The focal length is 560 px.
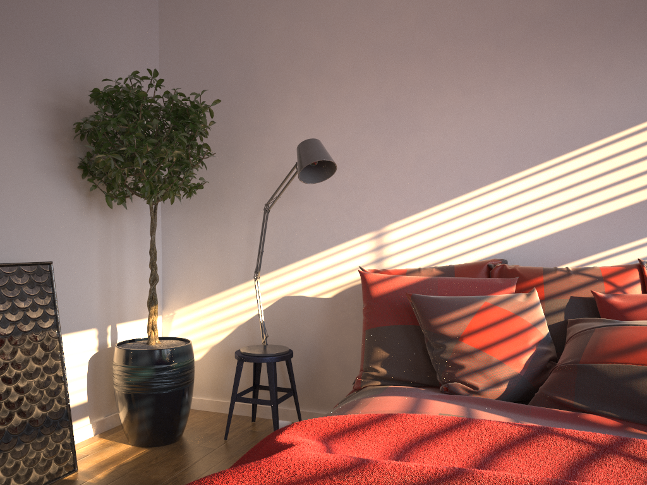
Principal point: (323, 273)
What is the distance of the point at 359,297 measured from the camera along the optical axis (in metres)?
3.28

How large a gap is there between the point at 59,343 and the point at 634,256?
2.84 meters

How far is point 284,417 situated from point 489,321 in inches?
65.2

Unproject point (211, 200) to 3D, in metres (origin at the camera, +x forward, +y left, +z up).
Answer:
(3.60, 0.72, 0.47)

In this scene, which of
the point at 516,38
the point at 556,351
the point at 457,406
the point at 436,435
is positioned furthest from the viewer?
the point at 516,38

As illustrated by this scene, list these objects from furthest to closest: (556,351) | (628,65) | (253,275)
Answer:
(253,275) → (628,65) → (556,351)

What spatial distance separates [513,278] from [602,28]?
1330 mm

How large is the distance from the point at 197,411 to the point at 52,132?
1.90 meters

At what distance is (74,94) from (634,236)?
9.83 feet

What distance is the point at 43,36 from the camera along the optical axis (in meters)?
2.83

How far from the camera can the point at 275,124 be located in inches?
134

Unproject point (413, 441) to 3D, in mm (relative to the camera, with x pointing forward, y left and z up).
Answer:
(1462, -235, -440)

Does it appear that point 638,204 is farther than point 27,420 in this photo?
Yes

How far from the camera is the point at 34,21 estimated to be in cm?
277

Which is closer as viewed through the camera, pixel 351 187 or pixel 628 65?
pixel 628 65

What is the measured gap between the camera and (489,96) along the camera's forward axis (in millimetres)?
2963

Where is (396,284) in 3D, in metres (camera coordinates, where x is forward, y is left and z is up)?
(2.62, -0.34, -0.05)

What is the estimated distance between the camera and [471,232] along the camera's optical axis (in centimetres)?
303

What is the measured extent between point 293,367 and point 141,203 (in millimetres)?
1416

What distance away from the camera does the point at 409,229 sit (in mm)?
3150

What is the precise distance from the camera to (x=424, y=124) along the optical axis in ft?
10.1

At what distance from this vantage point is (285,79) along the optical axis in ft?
11.1
